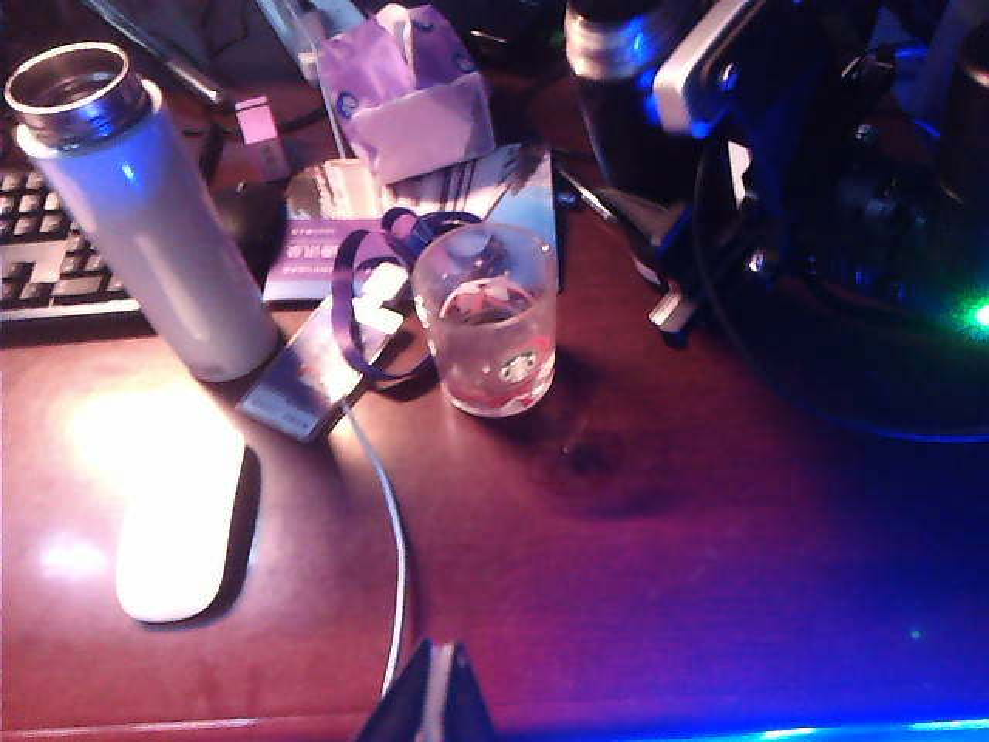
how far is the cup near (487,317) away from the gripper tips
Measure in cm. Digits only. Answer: 28.5
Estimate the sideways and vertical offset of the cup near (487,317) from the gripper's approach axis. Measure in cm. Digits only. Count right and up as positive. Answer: [-0.4, -7.5]
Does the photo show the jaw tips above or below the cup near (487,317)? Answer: below
